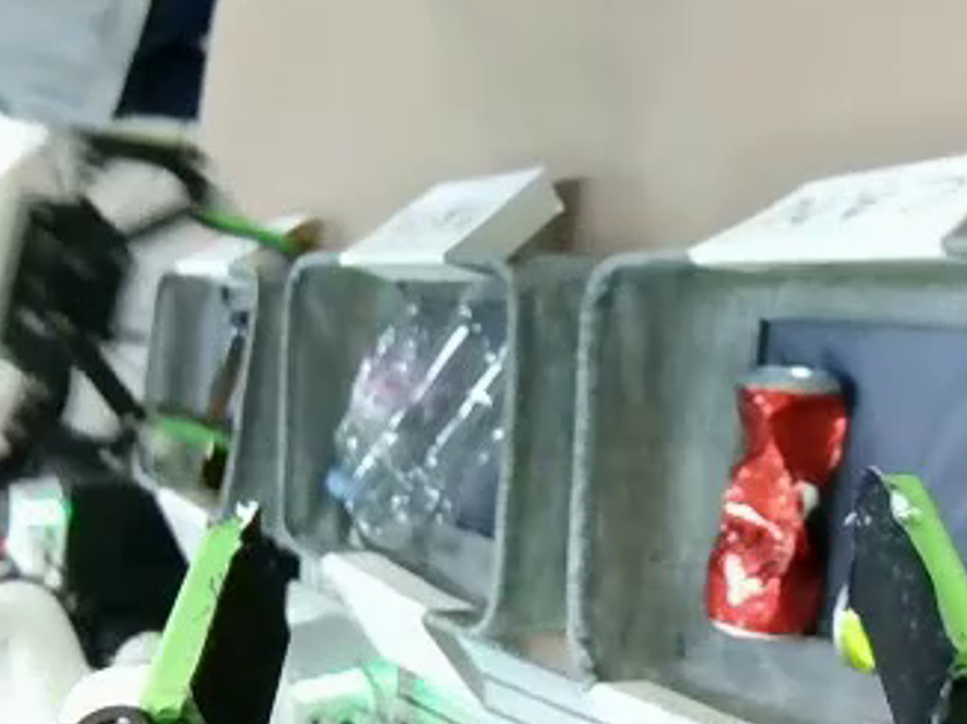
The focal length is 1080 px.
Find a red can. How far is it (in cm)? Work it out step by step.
Position in the image: (772, 508)
Opposite edges: (721, 497), (824, 511)
Size in the image = √((824 − 721)² + (511 − 497)²) = 104 px
Real size ≈ 5.1 cm
Distance = focal length × real size ÷ size in the image = 1080 × 5.1 ÷ 104 = 53.0 cm
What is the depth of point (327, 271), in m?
0.799
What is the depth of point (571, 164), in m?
0.715
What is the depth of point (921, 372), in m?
0.487
